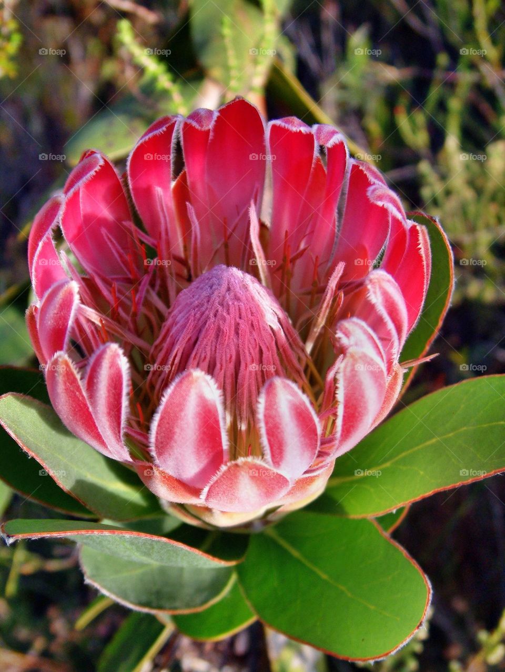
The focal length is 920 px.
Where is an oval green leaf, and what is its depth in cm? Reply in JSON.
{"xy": [335, 584], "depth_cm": 22.2}
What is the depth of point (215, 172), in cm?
24.5
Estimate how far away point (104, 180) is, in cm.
23.4
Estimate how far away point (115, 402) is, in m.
0.195
